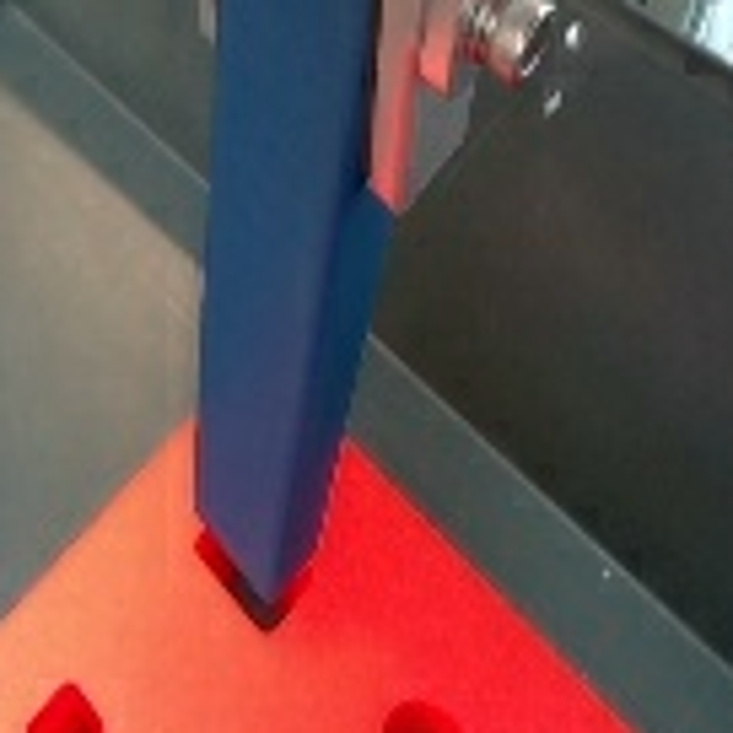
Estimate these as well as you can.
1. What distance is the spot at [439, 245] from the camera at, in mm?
Around 355 millimetres
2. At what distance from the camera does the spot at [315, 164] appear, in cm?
Around 14.1 centimetres
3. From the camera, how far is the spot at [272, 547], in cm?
Around 21.8 centimetres
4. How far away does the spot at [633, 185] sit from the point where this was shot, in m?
Around 0.301 metres
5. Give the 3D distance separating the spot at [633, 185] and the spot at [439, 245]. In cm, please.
Around 8.3 centimetres
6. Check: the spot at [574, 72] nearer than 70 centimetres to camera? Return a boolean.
True
